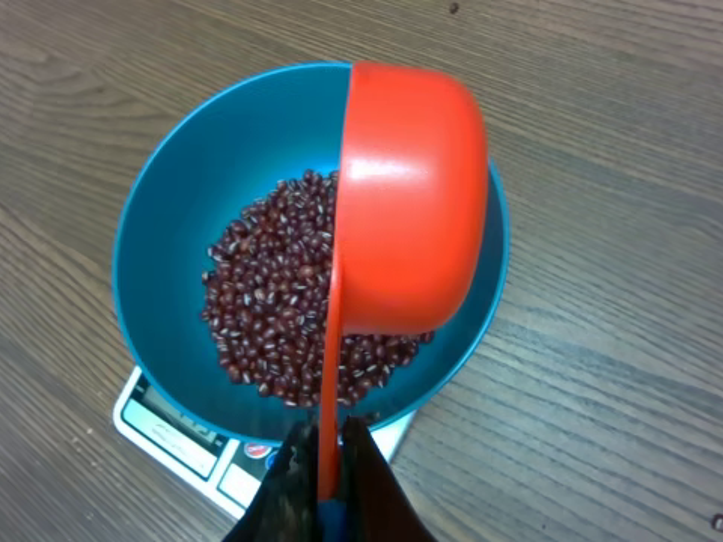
Q1. Which one is closer to the lens, point (521, 160) or point (428, 86), in this image?
A. point (521, 160) B. point (428, 86)
A1. B

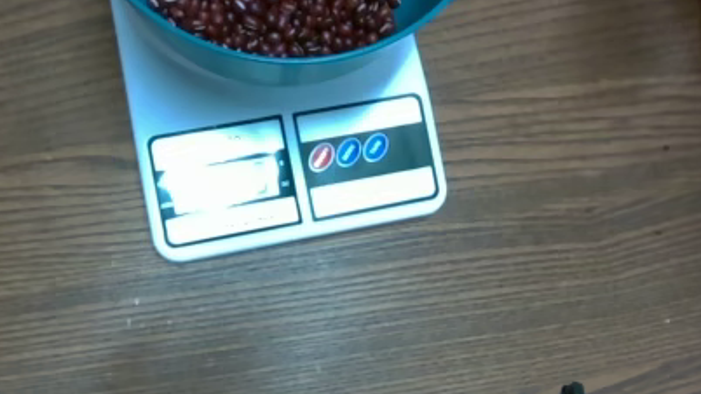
Q2. Which one is closer to the lens, point (319, 53) or point (633, 274), in this image?
A. point (633, 274) B. point (319, 53)
A2. B

